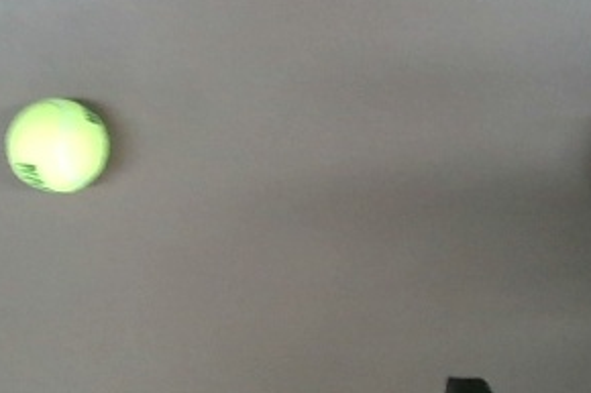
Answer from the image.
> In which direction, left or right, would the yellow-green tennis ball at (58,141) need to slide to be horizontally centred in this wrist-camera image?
right
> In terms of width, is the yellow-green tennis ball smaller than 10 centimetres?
yes
